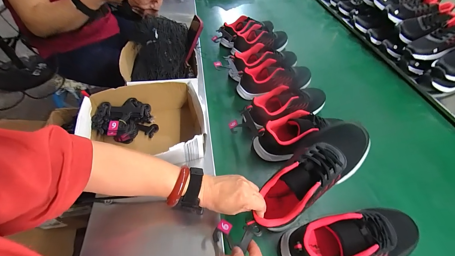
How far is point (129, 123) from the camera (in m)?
0.43
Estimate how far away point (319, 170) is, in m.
0.33
